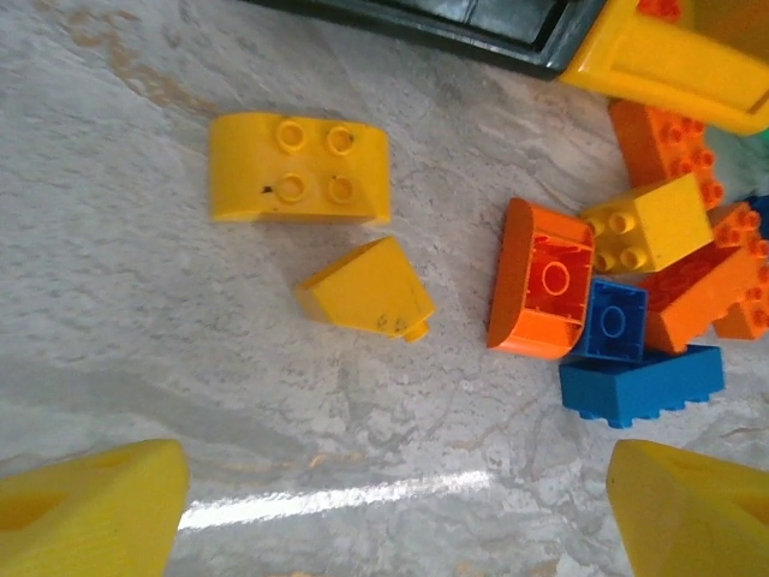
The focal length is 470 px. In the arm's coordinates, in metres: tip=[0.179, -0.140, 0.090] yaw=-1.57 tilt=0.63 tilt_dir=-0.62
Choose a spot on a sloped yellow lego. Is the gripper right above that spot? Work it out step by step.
Sloped yellow lego: at (368, 289)
Spot straight below the gripper: (307, 399)
Error right in the picture ≈ 0.012 m
Error up in the picture ≈ 0.038 m
Picture right, in the arm's axes = (cos(yaw), sin(yaw)) = (cos(-1.57), sin(-1.57)) = (0.001, -1.000)
Picture up, in the arm's axes = (-sin(yaw), cos(yaw)) = (1.000, 0.001)
Move = error right × picture right + error up × picture up = 0.012 × (0.001, -1.000) + 0.038 × (1.000, 0.001) = (0.038, -0.012) m
Goal = tip + move = (0.179, -0.140) + (0.038, -0.012) = (0.217, -0.152) m
Distance to move = √(0.038² + (-0.012)²) = 0.040 m
Lined up (within 0.02 m)? 0.040 ≥ 0.02, so no
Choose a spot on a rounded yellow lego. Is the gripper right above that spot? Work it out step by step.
Rounded yellow lego: at (298, 168)
Spot straight below the gripper: (307, 399)
Error right in the picture ≈ -0.008 m
Error up in the picture ≈ 0.077 m
Picture right, in the arm's axes = (cos(yaw), sin(yaw)) = (cos(-1.57), sin(-1.57)) = (0.001, -1.000)
Picture up, in the arm's axes = (-sin(yaw), cos(yaw)) = (1.000, 0.001)
Move = error right × picture right + error up × picture up = -0.008 × (0.001, -1.000) + 0.077 × (1.000, 0.001) = (0.077, 0.008) m
Goal = tip + move = (0.179, -0.140) + (0.077, 0.008) = (0.256, -0.132) m
Distance to move = √(0.077² + 0.008²) = 0.077 m
Lined up (within 0.02 m)? 0.077 ≥ 0.02, so no
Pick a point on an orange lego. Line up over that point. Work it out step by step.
Orange lego: at (540, 284)
Spot straight below the gripper: (307, 399)
Error right in the picture ≈ 0.086 m
Error up in the picture ≈ 0.042 m
Picture right, in the arm's axes = (cos(yaw), sin(yaw)) = (cos(-1.57), sin(-1.57)) = (0.001, -1.000)
Picture up, in the arm's axes = (-sin(yaw), cos(yaw)) = (1.000, 0.001)
Move = error right × picture right + error up × picture up = 0.086 × (0.001, -1.000) + 0.042 × (1.000, 0.001) = (0.042, -0.086) m
Goal = tip + move = (0.179, -0.140) + (0.042, -0.086) = (0.221, -0.226) m
Distance to move = √(0.042² + (-0.086)²) = 0.096 m
Already lined up (within 0.02 m)? 0.096 ≥ 0.02, so no
